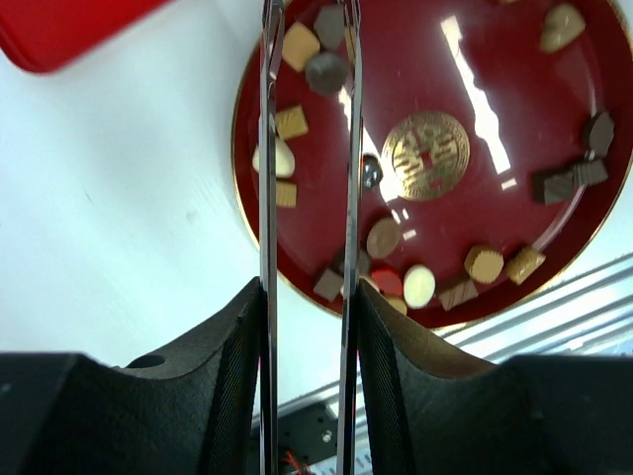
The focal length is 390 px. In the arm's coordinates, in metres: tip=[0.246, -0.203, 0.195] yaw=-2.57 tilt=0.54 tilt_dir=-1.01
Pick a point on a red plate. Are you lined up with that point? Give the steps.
Red plate: at (465, 59)
Going straight down, the gripper lands at: (310, 188)
Offset right in the image ≈ 0.115 m
Offset up in the image ≈ 0.097 m
Image right, in the arm's axes = (cos(yaw), sin(yaw)) = (cos(-2.57), sin(-2.57)) = (-0.841, -0.541)
Image up, in the arm's axes = (-sin(yaw), cos(yaw)) = (0.541, -0.841)
Move = offset right · image right + offset up · image up = 0.115 · (-0.841, -0.541) + 0.097 · (0.541, -0.841) = (-0.044, -0.144) m
Goal = tip + move = (0.246, -0.203) + (-0.044, -0.144) = (0.202, -0.347) m
Distance to move = √((-0.044)² + (-0.144)²) = 0.151 m
Lined up (within 0.02 m)? 0.151 ≥ 0.02, so no
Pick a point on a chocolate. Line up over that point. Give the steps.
Chocolate: at (598, 134)
Going straight down, the gripper lands at: (310, 188)
Offset right in the image ≈ 0.221 m
Offset up in the image ≈ 0.046 m
Image right, in the arm's axes = (cos(yaw), sin(yaw)) = (cos(-2.57), sin(-2.57)) = (-0.841, -0.541)
Image up, in the arm's axes = (-sin(yaw), cos(yaw)) = (0.541, -0.841)
Move = offset right · image right + offset up · image up = 0.221 · (-0.841, -0.541) + 0.046 · (0.541, -0.841) = (-0.161, -0.158) m
Goal = tip + move = (0.246, -0.203) + (-0.161, -0.158) = (0.085, -0.361) m
Distance to move = √((-0.161)² + (-0.158)²) = 0.226 m
Already lined up (within 0.02 m)? 0.226 ≥ 0.02, so no
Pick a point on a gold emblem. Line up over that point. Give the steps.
Gold emblem: at (427, 147)
Going straight down, the gripper lands at: (310, 188)
Offset right in the image ≈ 0.094 m
Offset up in the image ≈ 0.033 m
Image right, in the arm's axes = (cos(yaw), sin(yaw)) = (cos(-2.57), sin(-2.57)) = (-0.841, -0.541)
Image up, in the arm's axes = (-sin(yaw), cos(yaw)) = (0.541, -0.841)
Move = offset right · image right + offset up · image up = 0.094 · (-0.841, -0.541) + 0.033 · (0.541, -0.841) = (-0.061, -0.079) m
Goal = tip + move = (0.246, -0.203) + (-0.061, -0.079) = (0.185, -0.282) m
Distance to move = √((-0.061)² + (-0.079)²) = 0.100 m
Already lined up (within 0.02 m)? 0.100 ≥ 0.02, so no
